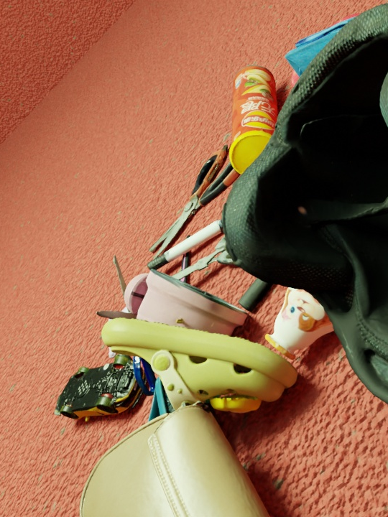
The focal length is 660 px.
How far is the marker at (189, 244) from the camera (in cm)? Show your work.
Edges: (149, 268), (221, 224)
True span across the line of sight: about 11.8 cm
Span in pixels = sqrt((221 - 149)^2 + (268 - 224)^2) = 84 px
Depth = focal length * true span / span in pixels = 660 * 11.8 / 84 = 92.7 cm
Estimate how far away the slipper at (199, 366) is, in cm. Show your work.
Edges: (102, 340), (297, 375)
True span across the line of sight: about 18.7 cm
Span in pixels = sqrt((297 - 102)^2 + (375 - 340)^2) = 198 px
Depth = focal length * true span / span in pixels = 660 * 18.7 / 198 = 62.3 cm
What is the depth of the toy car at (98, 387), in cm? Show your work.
Edges: (54, 413), (139, 386)
True span across the line of sight: about 11.2 cm
Span in pixels = sqrt((139 - 54)^2 + (413 - 386)^2) = 89 px
Depth = focal length * true span / span in pixels = 660 * 11.2 / 89 = 83.1 cm
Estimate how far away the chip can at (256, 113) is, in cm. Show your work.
Edges: (250, 65), (242, 173)
True span across the line of sight: about 15.9 cm
Span in pixels = sqrt((250 - 242)^2 + (173 - 65)^2) = 108 px
Depth = focal length * true span / span in pixels = 660 * 15.9 / 108 = 97.2 cm
